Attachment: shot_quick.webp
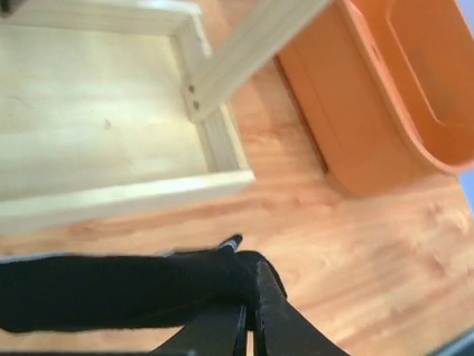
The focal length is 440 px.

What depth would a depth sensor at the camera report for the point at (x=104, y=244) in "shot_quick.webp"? Depth: 447 millimeters.
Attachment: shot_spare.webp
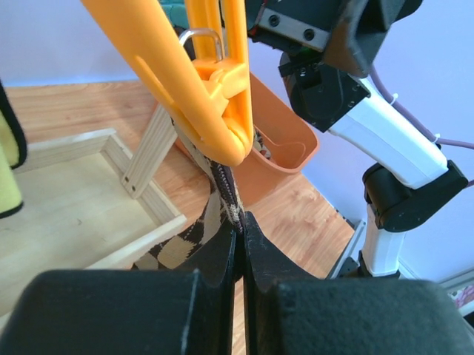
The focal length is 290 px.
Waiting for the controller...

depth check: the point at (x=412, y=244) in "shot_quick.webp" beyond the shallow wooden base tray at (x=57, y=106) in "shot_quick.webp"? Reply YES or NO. YES
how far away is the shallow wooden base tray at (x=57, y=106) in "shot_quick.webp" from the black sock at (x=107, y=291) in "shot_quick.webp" 390 millimeters or so.
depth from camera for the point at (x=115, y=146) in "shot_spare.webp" Its depth is about 549 millimeters.
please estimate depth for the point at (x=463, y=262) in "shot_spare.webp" Approximately 832 millimeters.
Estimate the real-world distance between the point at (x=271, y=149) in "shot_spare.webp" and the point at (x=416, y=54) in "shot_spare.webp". My estimate is 436 millimeters.
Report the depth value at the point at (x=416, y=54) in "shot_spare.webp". About 711 millimeters.
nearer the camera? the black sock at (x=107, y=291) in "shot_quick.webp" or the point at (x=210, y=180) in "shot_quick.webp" The black sock at (x=107, y=291) in "shot_quick.webp" sits closer.
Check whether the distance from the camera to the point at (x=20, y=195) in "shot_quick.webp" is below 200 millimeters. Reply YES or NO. NO
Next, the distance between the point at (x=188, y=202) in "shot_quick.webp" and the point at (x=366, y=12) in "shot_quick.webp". That's roughly 516 millimeters.
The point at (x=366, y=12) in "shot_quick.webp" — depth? That's 788 millimeters.
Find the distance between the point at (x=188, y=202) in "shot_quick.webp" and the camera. The camera is 504 millimeters from the point at (x=188, y=202) in "shot_quick.webp".
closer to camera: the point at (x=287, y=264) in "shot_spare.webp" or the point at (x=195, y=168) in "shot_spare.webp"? The nearer one is the point at (x=287, y=264) in "shot_spare.webp".
